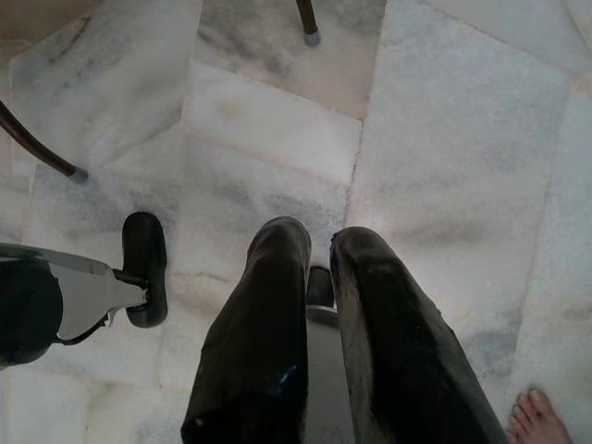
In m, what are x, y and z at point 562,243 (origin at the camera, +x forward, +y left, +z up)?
(0.632, -0.461, -0.045)

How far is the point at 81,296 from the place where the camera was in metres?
0.40

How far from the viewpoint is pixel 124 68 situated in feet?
2.11

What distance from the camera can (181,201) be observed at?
2.117 ft

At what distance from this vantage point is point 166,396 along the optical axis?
2.140 feet

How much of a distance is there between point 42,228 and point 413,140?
2.187ft

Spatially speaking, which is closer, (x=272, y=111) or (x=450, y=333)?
(x=450, y=333)

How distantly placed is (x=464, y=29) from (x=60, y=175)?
0.74m

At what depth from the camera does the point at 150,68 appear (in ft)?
2.11

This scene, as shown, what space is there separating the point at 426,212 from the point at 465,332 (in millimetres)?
220

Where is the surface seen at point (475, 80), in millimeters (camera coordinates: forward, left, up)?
(627, -309, 232)

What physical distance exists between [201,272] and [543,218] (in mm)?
597

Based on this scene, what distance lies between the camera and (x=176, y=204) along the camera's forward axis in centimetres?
64.6

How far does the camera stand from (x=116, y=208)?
650 mm

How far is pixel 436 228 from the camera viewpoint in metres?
0.64

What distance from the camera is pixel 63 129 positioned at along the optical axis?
649mm

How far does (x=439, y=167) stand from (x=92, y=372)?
704mm

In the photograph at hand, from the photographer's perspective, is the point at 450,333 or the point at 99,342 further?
the point at 99,342

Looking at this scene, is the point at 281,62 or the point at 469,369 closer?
the point at 469,369

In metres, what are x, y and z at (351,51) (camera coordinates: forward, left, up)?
(0.630, -0.096, 0.283)

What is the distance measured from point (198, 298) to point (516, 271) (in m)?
0.55
